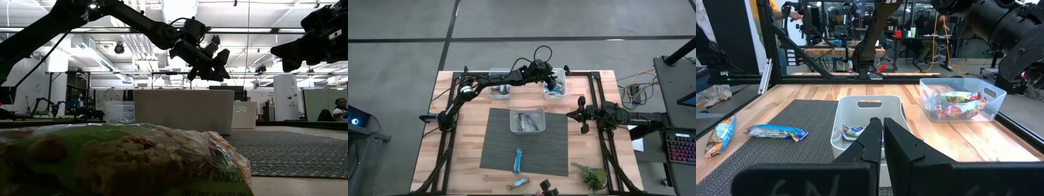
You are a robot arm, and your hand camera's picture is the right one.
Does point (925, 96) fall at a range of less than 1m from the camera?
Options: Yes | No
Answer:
Yes
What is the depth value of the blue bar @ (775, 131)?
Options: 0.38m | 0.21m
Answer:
0.38m
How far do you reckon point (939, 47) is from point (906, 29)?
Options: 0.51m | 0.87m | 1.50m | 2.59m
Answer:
0.87m
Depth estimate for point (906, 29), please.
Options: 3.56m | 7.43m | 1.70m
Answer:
3.56m
